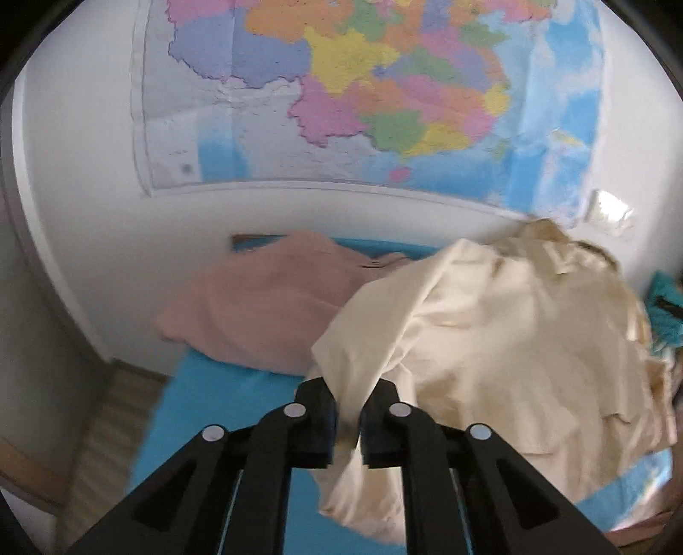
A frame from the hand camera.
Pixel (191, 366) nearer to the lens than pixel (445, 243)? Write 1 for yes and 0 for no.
1

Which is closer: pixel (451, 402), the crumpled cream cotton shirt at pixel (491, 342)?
pixel (451, 402)

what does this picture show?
A black two-finger gripper at a piece of crumpled cream fabric over a blue surface, with a pink cloth item behind it and a colourful map on the white wall.

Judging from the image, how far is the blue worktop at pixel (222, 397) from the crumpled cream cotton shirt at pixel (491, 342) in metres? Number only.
0.318

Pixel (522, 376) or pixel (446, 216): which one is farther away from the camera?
pixel (446, 216)

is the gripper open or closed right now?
It's partly open, with a narrow gap between the fingers and cream fabric at the tips.

